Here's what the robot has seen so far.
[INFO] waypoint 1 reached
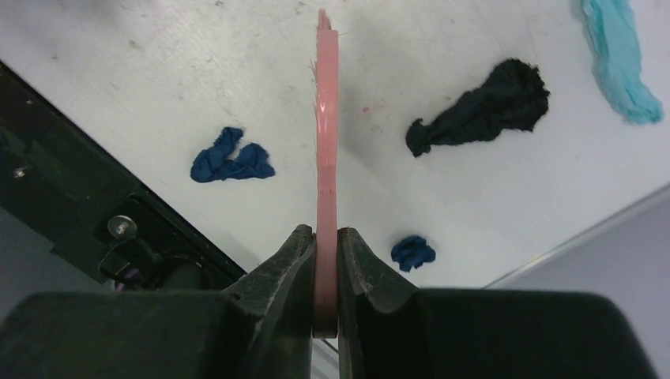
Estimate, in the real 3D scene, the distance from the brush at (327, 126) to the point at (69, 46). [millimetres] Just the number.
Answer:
273
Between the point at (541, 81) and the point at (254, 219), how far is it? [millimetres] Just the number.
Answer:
298
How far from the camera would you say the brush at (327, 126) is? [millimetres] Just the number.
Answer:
152
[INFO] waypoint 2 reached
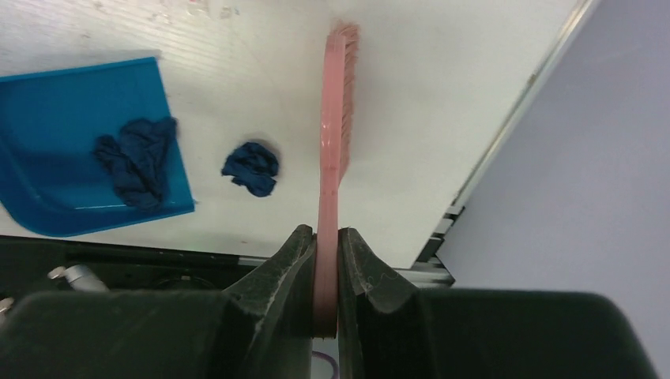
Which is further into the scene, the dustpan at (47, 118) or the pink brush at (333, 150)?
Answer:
dustpan
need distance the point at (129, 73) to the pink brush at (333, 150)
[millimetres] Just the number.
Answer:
160
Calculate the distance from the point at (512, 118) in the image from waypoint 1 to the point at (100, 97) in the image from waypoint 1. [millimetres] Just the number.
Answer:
369
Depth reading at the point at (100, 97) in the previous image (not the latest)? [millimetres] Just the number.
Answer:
305
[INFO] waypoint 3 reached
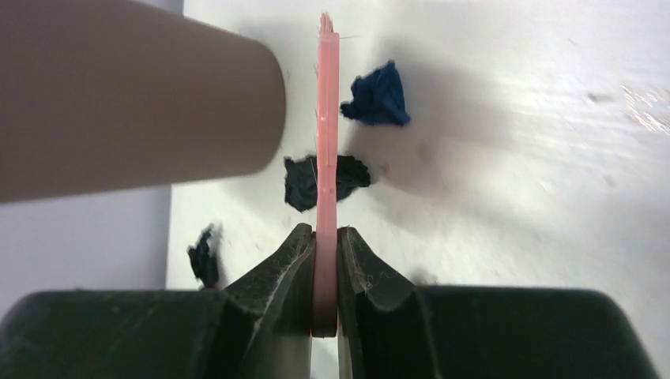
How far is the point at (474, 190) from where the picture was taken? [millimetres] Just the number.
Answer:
221
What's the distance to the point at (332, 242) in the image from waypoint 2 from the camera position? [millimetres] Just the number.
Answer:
124
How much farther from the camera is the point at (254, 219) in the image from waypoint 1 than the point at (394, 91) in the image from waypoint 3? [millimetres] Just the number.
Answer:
111
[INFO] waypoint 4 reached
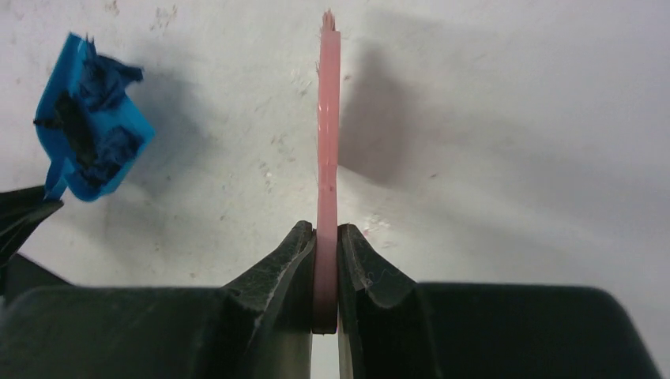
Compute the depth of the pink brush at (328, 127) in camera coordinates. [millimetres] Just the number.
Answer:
160
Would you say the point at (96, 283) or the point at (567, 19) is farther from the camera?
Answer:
point at (96, 283)
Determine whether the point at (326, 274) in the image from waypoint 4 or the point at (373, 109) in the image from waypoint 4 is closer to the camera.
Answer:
point at (326, 274) in the image from waypoint 4
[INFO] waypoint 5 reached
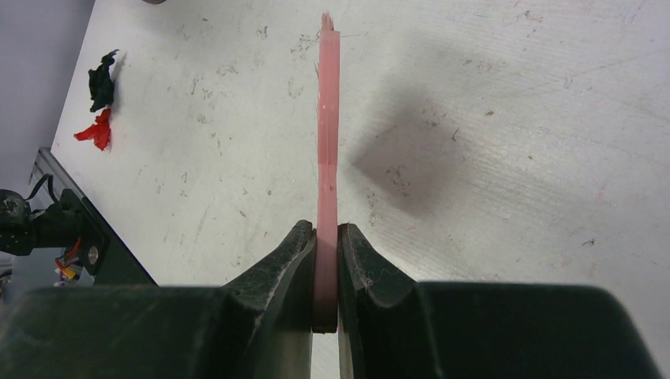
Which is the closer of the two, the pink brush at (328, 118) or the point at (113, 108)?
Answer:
pink brush at (328, 118)
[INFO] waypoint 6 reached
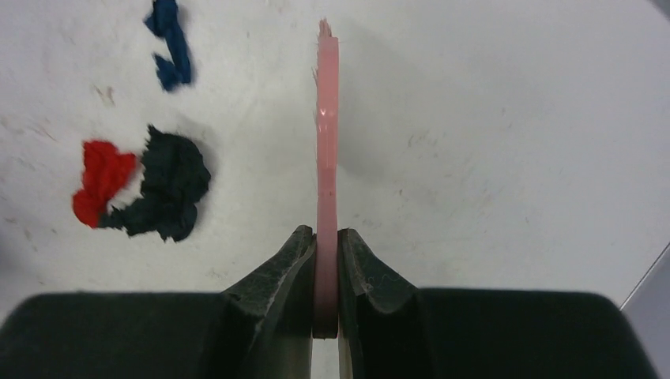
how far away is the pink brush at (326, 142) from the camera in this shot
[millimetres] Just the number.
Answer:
156
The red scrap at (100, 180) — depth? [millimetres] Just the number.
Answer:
289
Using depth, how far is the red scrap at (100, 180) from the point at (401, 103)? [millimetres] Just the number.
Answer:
273
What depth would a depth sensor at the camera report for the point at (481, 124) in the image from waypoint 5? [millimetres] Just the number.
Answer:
252
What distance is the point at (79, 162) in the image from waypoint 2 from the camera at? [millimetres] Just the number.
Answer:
251
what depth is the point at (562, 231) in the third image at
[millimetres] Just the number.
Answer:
187
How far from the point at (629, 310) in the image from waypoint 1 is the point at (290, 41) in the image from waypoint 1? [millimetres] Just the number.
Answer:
415
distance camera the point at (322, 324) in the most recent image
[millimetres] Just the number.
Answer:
114
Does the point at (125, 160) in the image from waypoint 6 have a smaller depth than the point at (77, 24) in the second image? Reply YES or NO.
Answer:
NO.
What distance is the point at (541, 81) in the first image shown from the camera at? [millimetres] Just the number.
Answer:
291
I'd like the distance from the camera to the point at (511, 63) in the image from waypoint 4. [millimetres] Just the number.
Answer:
239
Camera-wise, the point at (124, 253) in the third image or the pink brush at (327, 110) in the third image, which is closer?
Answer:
pink brush at (327, 110) in the third image
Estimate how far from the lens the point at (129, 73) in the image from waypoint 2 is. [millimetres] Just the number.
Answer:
222
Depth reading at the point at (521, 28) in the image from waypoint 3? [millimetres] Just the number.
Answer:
195
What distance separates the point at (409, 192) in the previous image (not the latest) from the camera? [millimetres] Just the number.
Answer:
277
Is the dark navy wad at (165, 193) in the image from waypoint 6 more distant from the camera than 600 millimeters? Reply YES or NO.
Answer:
NO.
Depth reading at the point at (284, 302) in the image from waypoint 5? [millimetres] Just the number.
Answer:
69
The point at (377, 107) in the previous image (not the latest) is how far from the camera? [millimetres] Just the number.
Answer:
302
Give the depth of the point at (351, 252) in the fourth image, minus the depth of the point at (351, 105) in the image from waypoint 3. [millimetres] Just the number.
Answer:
-167
